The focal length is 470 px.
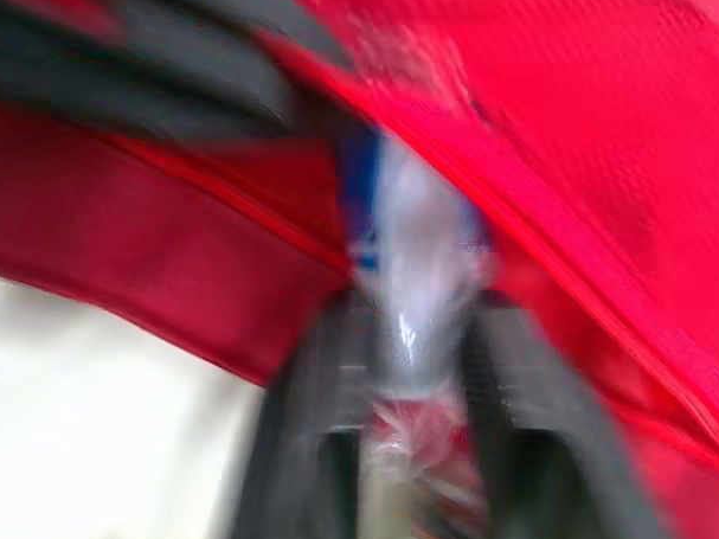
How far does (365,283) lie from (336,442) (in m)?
0.031

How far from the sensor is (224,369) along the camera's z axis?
108 millimetres

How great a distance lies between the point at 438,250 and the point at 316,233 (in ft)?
0.122

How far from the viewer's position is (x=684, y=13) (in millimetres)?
134

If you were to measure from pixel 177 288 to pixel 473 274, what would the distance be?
6.7 cm

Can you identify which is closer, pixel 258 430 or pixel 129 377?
pixel 258 430

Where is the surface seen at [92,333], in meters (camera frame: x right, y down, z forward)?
(-0.060, 0.014, 0.103)

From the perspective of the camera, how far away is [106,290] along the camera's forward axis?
0.104m

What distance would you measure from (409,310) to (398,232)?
0.013 metres

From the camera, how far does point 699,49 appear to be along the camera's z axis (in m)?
0.134

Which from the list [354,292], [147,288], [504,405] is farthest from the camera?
[147,288]

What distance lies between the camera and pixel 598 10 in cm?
12.5

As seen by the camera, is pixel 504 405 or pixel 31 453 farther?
pixel 31 453

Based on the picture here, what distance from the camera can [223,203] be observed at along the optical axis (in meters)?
0.107

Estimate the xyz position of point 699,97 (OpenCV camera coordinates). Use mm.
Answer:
(97, -49, 131)

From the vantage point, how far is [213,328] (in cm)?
10.8

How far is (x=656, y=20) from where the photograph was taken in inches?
5.18

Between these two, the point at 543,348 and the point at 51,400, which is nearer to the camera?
the point at 543,348

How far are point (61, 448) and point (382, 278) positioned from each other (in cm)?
8.1

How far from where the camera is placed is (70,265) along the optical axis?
103mm

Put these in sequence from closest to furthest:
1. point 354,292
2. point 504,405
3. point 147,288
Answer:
1. point 504,405
2. point 354,292
3. point 147,288

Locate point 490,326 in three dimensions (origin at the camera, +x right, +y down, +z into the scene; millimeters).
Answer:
(21, 9, 74)

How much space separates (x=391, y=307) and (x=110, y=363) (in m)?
0.068
